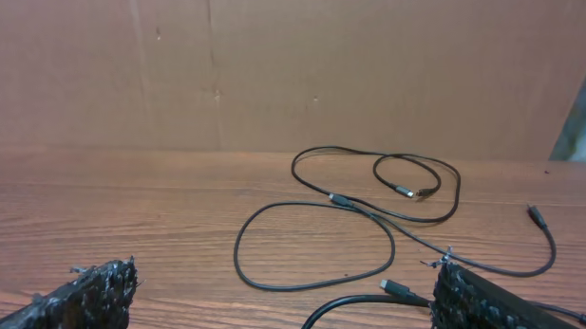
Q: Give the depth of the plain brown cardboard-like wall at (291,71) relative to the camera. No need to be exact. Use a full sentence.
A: The plain brown cardboard-like wall at (291,71) sits 0.58 m from the camera.
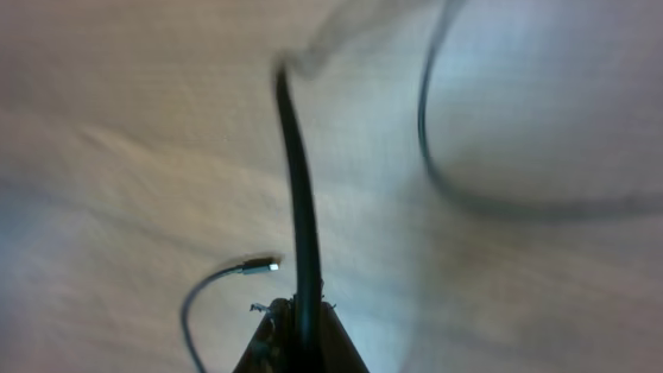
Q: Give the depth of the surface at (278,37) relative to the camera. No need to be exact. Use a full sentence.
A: The surface at (278,37) sits 0.27 m from the camera.
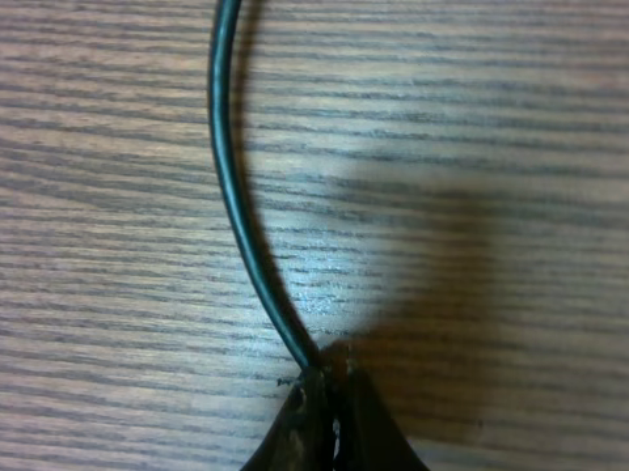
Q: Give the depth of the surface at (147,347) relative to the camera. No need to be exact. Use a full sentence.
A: The surface at (147,347) sits 0.11 m from the camera.
